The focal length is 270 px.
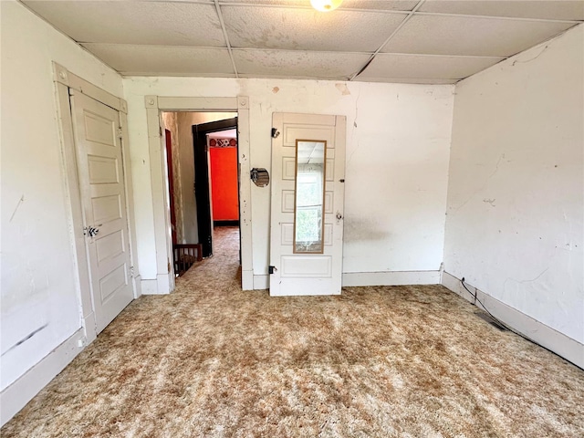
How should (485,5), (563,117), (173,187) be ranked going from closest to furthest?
(485,5)
(563,117)
(173,187)

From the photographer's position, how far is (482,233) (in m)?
2.85

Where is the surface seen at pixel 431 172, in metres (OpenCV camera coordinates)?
(1.69, -0.57, 3.34)

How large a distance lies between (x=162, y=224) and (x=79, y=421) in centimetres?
191

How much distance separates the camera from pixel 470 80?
2.96 m

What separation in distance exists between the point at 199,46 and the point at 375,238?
2.69 meters

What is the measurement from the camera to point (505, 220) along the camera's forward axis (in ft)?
8.41

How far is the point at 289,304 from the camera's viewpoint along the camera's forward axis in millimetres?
2957

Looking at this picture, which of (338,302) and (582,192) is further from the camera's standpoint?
(338,302)

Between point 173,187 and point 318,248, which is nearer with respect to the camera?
point 318,248

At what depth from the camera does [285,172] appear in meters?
3.09

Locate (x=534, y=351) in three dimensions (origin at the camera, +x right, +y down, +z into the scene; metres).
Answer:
(1.89, 1.04, 2.15)

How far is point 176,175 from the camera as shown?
4457mm

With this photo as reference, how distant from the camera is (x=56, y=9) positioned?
5.67 ft

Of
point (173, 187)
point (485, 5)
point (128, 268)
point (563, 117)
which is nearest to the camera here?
point (485, 5)

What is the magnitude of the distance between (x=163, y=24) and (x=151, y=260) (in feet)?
7.65

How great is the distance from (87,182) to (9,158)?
0.69 meters

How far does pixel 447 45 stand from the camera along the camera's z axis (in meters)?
2.22

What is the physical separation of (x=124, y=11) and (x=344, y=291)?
10.4ft

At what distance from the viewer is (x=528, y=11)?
1740 mm

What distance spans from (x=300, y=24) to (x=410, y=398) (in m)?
2.56

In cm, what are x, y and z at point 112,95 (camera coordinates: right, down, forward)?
(-173, -119, 265)

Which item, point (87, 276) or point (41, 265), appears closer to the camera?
point (41, 265)
